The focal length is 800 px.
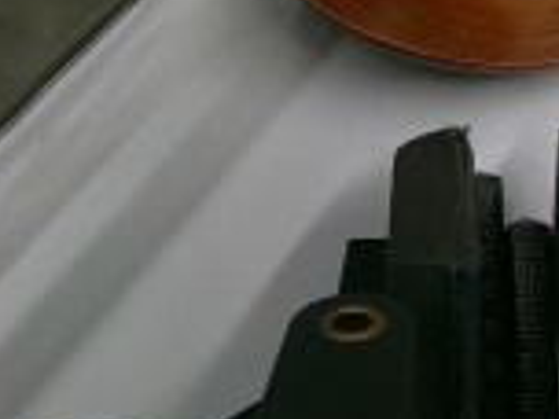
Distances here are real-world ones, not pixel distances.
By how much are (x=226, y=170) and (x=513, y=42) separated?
4.6 centimetres

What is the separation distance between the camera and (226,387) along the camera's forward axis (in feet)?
0.367

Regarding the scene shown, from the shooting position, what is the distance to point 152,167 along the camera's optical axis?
0.407 feet

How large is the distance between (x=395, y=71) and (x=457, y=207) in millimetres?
50

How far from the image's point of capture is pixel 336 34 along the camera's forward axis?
12.7 centimetres

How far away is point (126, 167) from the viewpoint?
124mm

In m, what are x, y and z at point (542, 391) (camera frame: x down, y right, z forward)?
(0.021, 0.029, 0.087)

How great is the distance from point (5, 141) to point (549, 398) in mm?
87

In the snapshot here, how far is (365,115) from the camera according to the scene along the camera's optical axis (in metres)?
0.122

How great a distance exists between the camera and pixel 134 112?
0.127 metres

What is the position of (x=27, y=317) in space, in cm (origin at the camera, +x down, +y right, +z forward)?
(1.4, -3.3, 11.9)

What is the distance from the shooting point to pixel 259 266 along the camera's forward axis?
117 millimetres

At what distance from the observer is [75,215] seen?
0.123 m

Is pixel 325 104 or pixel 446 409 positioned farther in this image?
pixel 325 104

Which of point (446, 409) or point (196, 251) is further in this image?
point (196, 251)

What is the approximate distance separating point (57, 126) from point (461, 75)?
6.2 centimetres

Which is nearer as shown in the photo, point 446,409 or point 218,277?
point 446,409

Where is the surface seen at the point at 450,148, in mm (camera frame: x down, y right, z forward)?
(-7, 20, 91)

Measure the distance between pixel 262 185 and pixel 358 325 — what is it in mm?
53

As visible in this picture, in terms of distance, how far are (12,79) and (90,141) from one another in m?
0.014

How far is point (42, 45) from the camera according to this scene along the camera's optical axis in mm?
122
